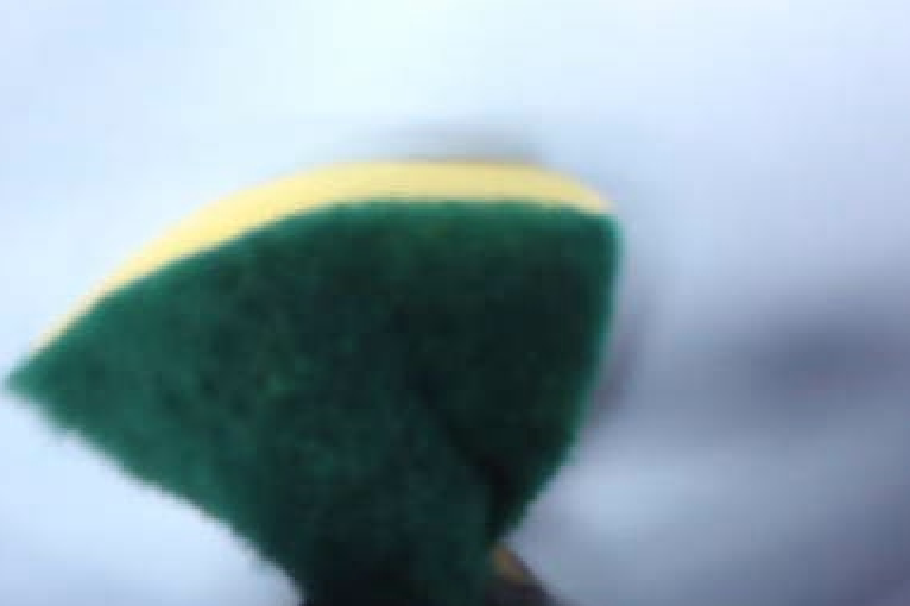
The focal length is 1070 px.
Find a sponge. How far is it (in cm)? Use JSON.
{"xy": [348, 362], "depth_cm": 12.3}
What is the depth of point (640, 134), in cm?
14.4
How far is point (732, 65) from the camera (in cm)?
14.0
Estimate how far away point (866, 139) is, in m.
0.144
